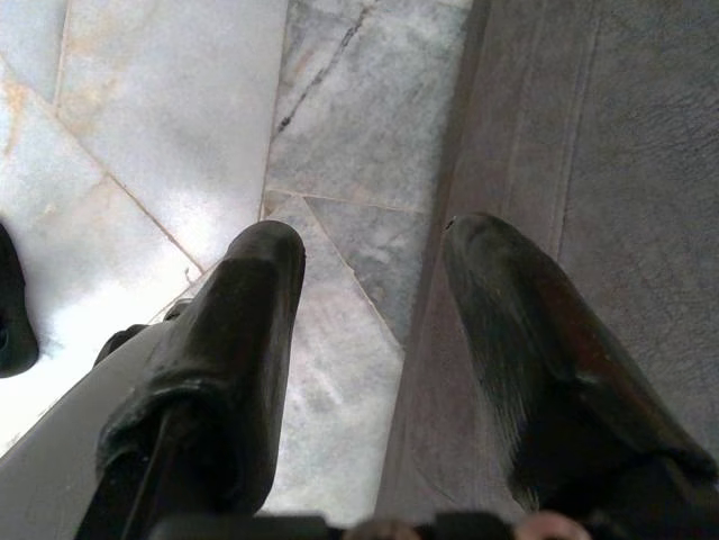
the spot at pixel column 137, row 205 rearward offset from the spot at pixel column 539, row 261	51.2 centimetres
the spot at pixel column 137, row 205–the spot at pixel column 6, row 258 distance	16.1 centimetres
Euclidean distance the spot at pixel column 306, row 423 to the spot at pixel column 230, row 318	63.7 centimetres
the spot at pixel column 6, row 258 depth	54.8 centimetres
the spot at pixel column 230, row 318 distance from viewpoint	6.2 centimetres
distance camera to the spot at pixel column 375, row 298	65.2 centimetres
